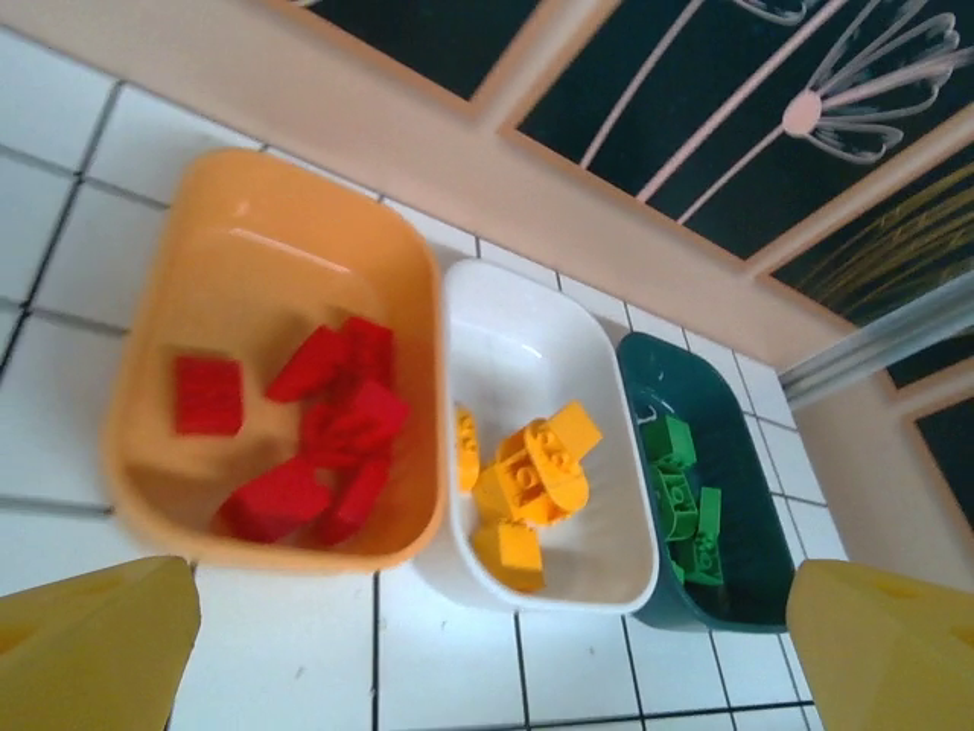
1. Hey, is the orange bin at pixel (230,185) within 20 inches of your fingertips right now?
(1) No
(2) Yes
2
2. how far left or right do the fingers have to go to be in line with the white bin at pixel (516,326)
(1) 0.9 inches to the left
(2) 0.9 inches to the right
2
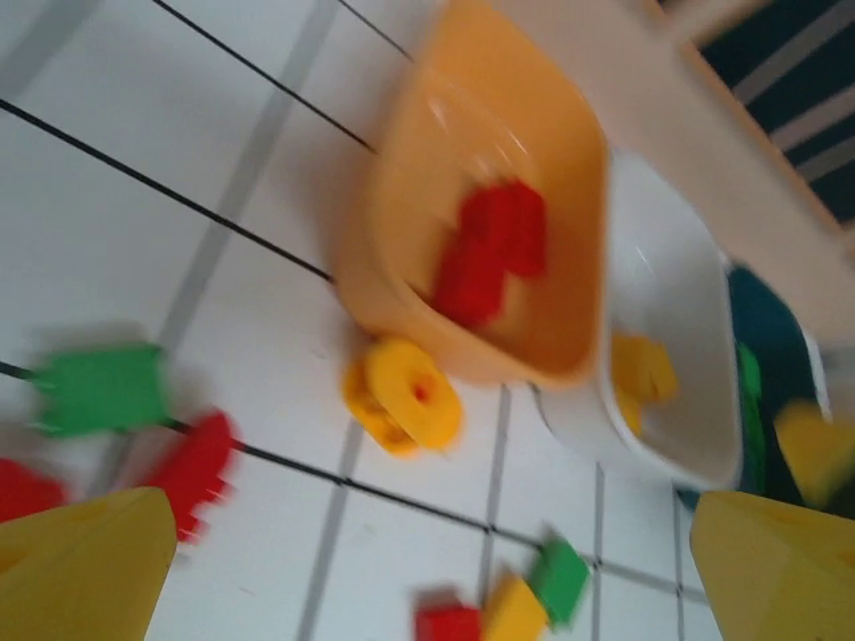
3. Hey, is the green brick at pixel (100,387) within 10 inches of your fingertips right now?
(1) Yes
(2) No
1
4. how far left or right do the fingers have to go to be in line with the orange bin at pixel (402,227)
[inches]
0.7 inches to the left.
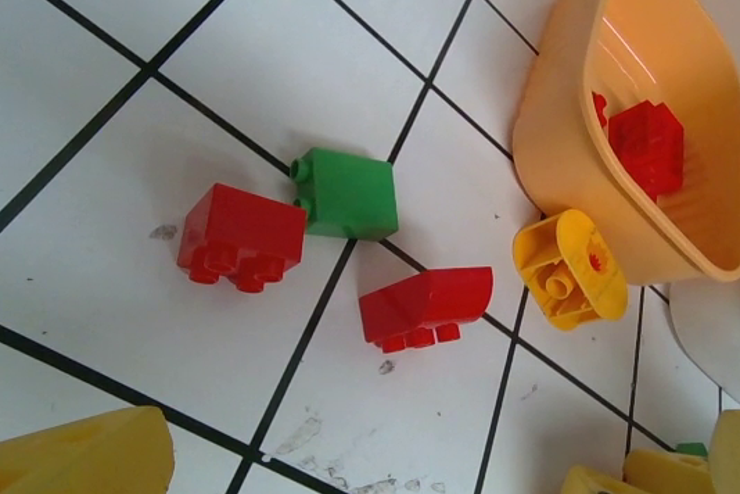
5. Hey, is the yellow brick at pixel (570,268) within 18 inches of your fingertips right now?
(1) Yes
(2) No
1
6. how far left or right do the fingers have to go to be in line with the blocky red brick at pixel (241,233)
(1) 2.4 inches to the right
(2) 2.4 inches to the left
2
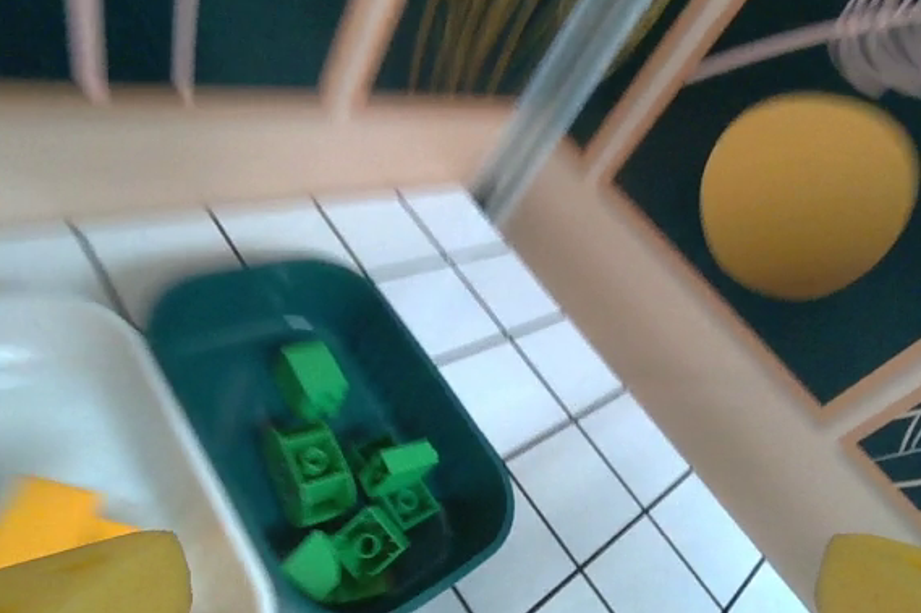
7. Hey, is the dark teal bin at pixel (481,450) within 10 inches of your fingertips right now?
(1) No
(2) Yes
1
